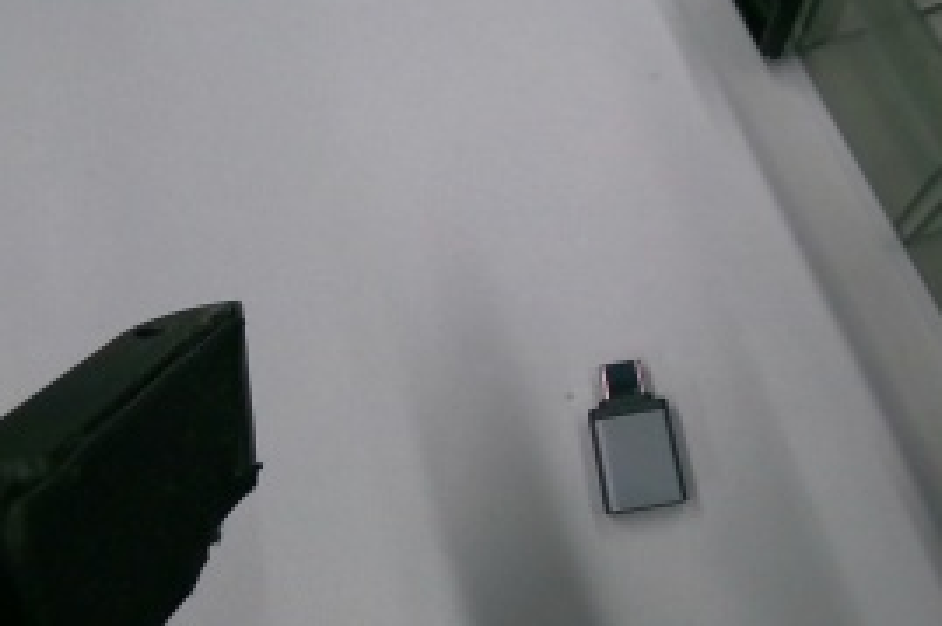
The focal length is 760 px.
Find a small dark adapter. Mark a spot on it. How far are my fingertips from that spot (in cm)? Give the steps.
Where the fingertips would meet: at (605, 313), depth ≈ 11.2 cm
Small dark adapter: at (642, 477), depth ≈ 13.2 cm
Forward = object depth - fingertip depth = 13.2 - 11.2 = 2.0 cm
Right of the fingertips ≈ 0.8 cm
Down from the fingertips ≈ 3.0 cm
Total distance = sqrt(forward^2 + right^2 + down^2) = sqrt(2.0^2 + 0.8^2 + 3.0^2) = 3.7 cm
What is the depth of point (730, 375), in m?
0.143
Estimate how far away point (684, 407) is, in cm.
14.1
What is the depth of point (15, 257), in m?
0.165
